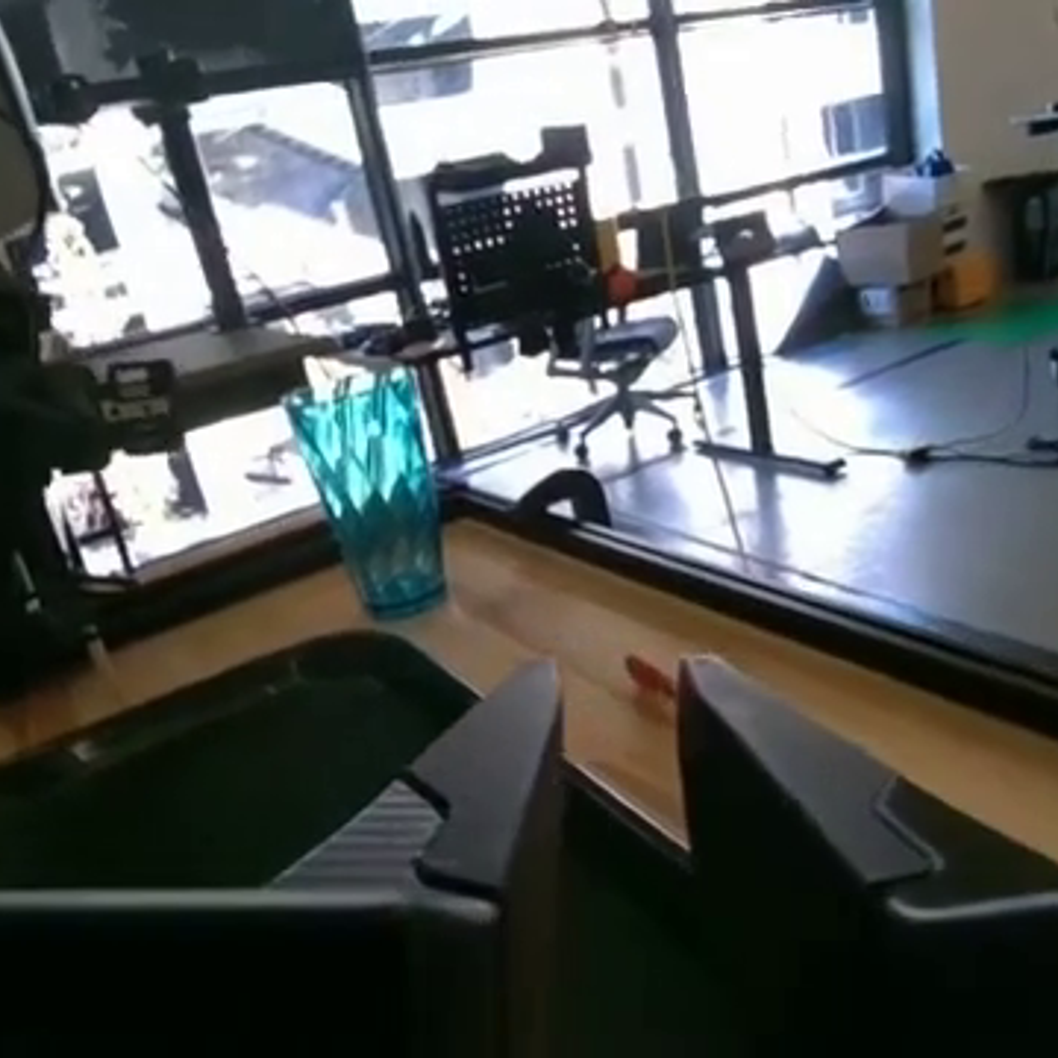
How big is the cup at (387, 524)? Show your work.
Actual span: about 16.6 cm
Endpoints: (345, 377), (413, 611)
Apparent span = sqrt((413 - 345)^2 + (611 - 377)^2) = 244 px
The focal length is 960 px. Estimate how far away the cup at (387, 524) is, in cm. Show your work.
Distance = focal length * actual span / apparent span = 960 * 16.6 / 244 = 65.3 cm
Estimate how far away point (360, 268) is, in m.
3.76
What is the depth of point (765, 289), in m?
4.63
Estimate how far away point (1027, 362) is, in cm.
401.0
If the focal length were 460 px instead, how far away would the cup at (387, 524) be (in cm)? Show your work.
Distance = focal length * actual span / apparent span = 460 * 16.6 / 244 = 31.3 cm
